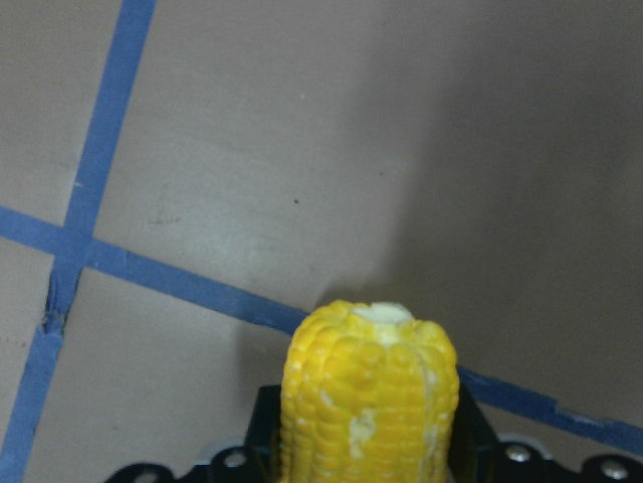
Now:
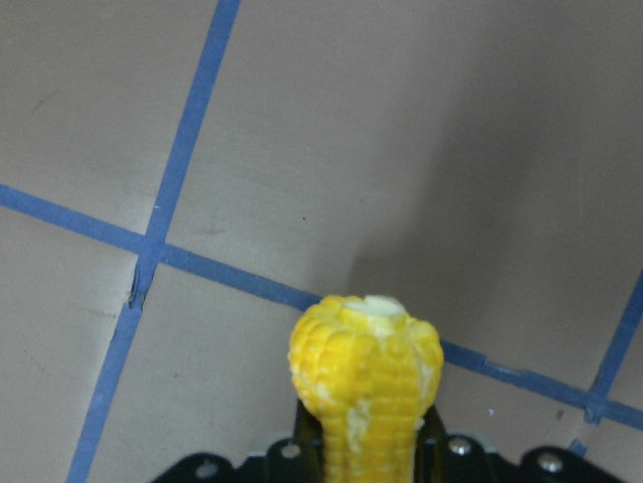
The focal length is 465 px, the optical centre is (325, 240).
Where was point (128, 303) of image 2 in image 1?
[42, 325]
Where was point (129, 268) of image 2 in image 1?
[41, 275]
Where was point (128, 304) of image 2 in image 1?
[42, 327]
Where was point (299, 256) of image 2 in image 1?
[290, 257]
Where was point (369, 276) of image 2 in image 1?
[392, 286]
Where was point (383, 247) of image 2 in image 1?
[413, 243]
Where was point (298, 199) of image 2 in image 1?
[288, 173]
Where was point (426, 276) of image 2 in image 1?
[476, 286]
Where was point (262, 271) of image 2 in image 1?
[236, 279]
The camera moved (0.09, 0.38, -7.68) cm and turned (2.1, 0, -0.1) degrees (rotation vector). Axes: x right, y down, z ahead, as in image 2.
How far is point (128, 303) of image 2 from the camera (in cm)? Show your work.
Same point in image 1: (42, 325)
Lens distortion: small
Corrected for the turn = (42, 325) rotated by (-2.1, 0, 0.1) degrees = (40, 342)
Disparity in x = 40 - 128 = -88 px
Pixels from centre = 40 - 325 = -285 px
Depth = (focal length * move right - pixels from centre * move ahead) / disparity = (465 * 0.09 - (-285) * (-7.68)) / (-88) = (41.85 - 2188.8) / (-88) = -2146.95 / (-88) = 24.4 cm
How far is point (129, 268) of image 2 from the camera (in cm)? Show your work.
Same point in image 1: (41, 275)
Lens distortion: small
Corrected for the turn = (41, 275) rotated by (-2.1, 0, 0.1) degrees = (40, 292)
Disparity in x = 40 - 129 = -89 px
Pixels from centre = 40 - 325 = -285 px
Depth = (focal length * move right - pixels from centre * move ahead) / disparity = (465 * 0.09 - (-285) * (-7.68)) / (-89) = (41.85 - 2188.8) / (-89) = -2146.95 / (-89) = 24.1 cm
